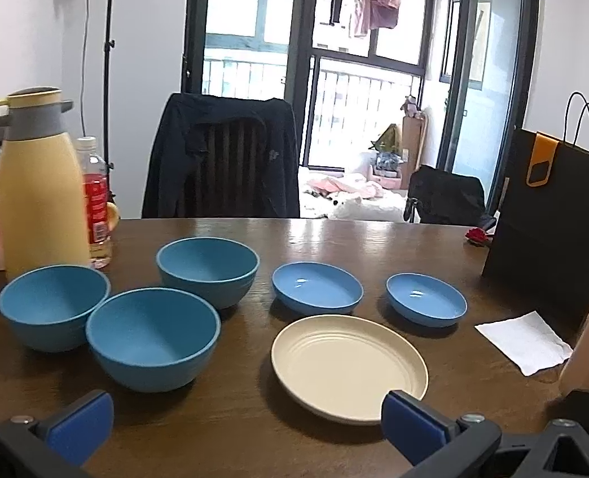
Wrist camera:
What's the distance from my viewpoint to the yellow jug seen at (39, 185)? About 19.0 in.
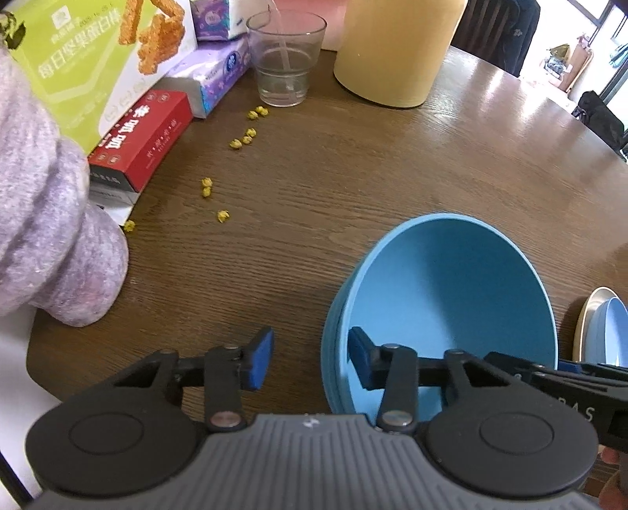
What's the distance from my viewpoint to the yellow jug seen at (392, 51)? About 10.5 in.
